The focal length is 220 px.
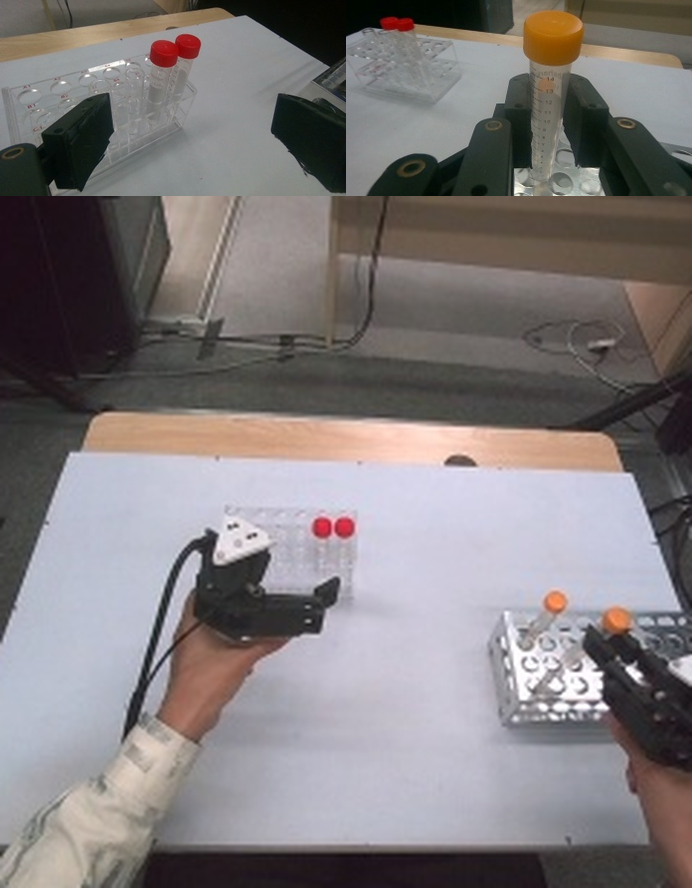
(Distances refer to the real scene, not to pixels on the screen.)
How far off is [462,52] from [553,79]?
442 mm

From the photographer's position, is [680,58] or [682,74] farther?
[680,58]

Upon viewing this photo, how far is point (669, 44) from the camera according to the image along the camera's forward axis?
76.64 inches

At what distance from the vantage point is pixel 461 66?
43.9 centimetres

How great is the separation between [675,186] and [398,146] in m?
0.312

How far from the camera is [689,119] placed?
29.5 cm

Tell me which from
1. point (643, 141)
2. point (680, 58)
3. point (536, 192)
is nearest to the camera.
point (643, 141)

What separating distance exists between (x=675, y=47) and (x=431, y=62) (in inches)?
88.88

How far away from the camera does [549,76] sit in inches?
2.99

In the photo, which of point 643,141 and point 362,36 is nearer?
point 643,141

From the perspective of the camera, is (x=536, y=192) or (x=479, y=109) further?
(x=479, y=109)

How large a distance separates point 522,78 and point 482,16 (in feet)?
5.282

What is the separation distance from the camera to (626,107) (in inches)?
12.65

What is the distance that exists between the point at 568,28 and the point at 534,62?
16 mm

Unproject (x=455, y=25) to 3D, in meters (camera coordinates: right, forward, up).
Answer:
(-0.445, 1.554, 0.516)

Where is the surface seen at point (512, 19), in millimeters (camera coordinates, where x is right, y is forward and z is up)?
(-60, 2159, 787)

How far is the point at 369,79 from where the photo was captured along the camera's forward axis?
0.415 metres

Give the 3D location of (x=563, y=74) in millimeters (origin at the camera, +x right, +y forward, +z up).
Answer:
(16, 76, 9)

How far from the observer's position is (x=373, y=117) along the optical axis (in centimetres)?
33.5

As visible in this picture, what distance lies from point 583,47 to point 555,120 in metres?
0.473

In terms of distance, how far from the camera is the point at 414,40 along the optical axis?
30.2 cm

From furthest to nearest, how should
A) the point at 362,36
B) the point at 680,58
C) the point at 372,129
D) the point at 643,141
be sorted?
1. the point at 680,58
2. the point at 362,36
3. the point at 372,129
4. the point at 643,141

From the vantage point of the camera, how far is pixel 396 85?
1.212 ft
